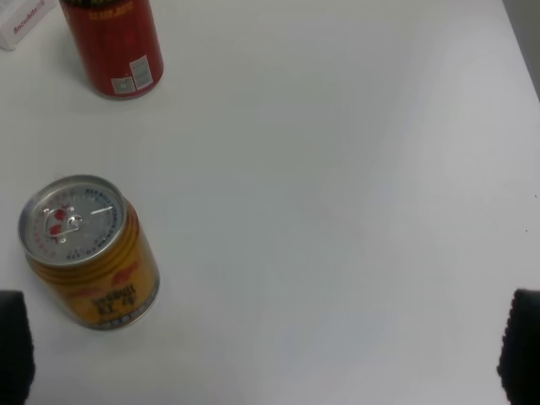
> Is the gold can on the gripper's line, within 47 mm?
no
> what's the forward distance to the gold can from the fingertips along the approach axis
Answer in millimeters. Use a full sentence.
The remaining forward travel before the fingers are even with the gold can is 165 mm.
